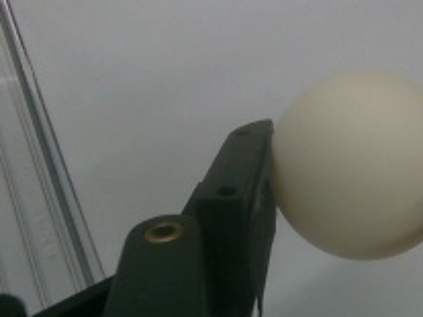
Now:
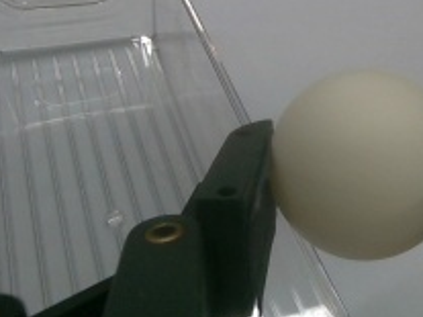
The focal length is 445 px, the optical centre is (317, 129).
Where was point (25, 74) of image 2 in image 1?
out of view
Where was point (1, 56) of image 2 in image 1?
out of view
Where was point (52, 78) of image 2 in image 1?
out of view
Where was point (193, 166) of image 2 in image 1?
[40, 164]
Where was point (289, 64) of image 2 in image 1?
[188, 18]
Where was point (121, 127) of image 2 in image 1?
out of view
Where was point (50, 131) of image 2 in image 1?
out of view
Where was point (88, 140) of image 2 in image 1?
out of view
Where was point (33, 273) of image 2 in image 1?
out of view
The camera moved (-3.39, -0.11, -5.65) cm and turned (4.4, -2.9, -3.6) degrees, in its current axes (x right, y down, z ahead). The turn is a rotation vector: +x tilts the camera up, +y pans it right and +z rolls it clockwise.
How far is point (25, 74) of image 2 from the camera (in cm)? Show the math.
Same point in image 1: out of view, so can't triangulate
Depth by eye ≈ 24.2 cm
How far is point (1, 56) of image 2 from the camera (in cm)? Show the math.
Same point in image 1: out of view, so can't triangulate
Depth by eye ≈ 24.6 cm
